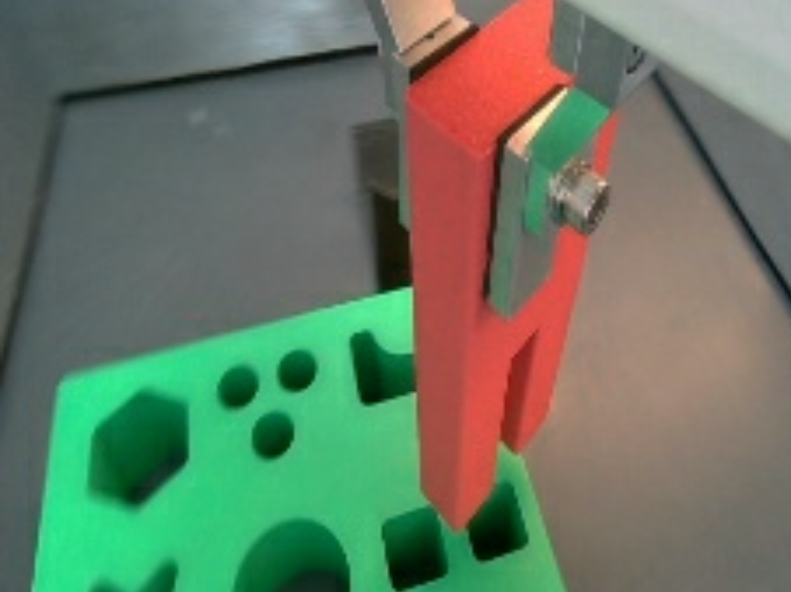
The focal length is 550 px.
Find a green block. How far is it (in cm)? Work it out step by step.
Position in the image: (197, 488)
Edge pixels: (40, 542), (547, 542)
Span in pixels = 547 - 40 = 507 px
Actual span ≈ 23.5 cm
Distance from the camera = focal length × actual span / span in pixels = 550 × 23.5 / 507 = 25.5 cm
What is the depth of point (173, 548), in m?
0.251
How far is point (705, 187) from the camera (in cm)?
44.5
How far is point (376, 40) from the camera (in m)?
0.515
